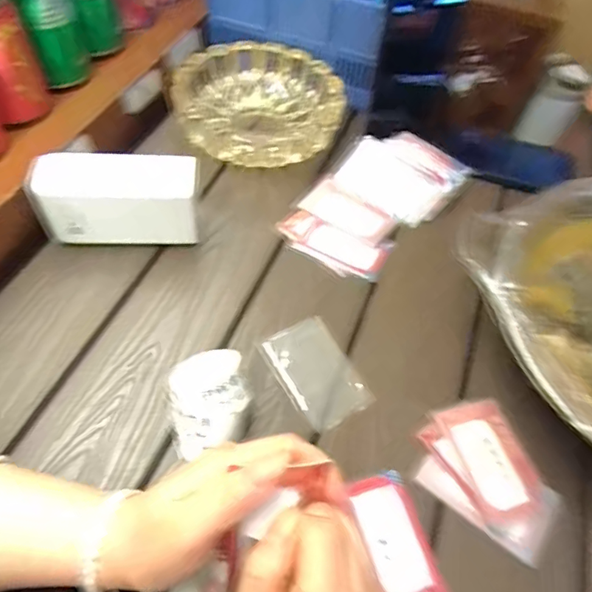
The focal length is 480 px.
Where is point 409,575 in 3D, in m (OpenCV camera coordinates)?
(0.075, 0.184, 0.318)

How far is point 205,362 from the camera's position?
0.364 meters

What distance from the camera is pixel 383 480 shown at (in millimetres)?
352

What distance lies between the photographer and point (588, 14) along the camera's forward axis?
0.730 metres

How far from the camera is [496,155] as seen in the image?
630mm

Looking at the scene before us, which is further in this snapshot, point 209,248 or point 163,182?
point 209,248

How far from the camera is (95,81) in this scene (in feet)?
1.684

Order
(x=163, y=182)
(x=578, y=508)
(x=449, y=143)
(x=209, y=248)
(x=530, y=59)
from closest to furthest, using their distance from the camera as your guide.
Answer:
(x=578, y=508) → (x=163, y=182) → (x=209, y=248) → (x=530, y=59) → (x=449, y=143)

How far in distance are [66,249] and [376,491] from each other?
0.348 m

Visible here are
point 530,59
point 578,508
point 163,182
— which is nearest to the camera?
point 578,508

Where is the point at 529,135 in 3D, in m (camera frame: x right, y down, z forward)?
(0.295, -0.204, 0.605)

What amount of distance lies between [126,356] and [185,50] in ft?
1.318

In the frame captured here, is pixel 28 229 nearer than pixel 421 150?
Yes

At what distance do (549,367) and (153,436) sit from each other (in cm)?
29.1

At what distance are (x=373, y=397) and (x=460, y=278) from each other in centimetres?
14.8

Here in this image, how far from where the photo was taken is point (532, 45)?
50.1 centimetres

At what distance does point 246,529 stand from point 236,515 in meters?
0.019

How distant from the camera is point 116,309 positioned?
1.387ft

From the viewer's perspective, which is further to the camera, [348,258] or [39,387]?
[348,258]

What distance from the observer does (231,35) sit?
577 millimetres

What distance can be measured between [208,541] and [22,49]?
1.435ft

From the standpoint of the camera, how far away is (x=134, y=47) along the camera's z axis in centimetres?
55.6

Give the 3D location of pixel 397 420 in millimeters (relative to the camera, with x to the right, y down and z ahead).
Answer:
(81, 99, 381)
